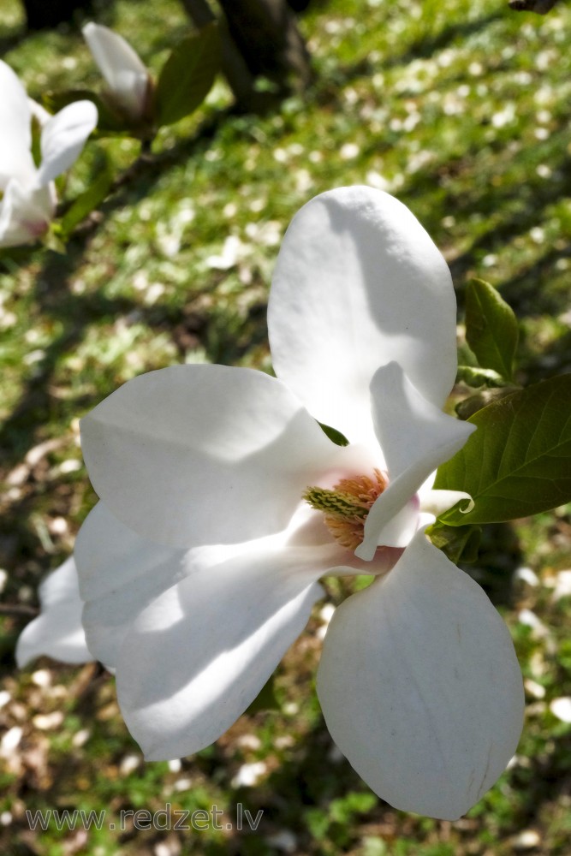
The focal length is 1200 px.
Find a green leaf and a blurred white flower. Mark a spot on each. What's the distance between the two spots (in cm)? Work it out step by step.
Green leaf: pixel (187, 75), depth: about 43.8 cm
Blurred white flower: pixel (119, 69), depth: about 43.9 cm
Difference across the image: about 2.5 cm
Depth difference = 43.9 - 43.8 = 0.1 cm
Distance = sqrt(difference across the image^2 + depth difference^2) = sqrt(2.5^2 + 0.1^2) = 2.5 cm
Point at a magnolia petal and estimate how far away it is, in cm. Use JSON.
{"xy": [423, 686], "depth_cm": 28.0}
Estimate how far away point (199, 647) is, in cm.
30.0
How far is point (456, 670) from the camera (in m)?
0.28
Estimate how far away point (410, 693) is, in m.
0.28
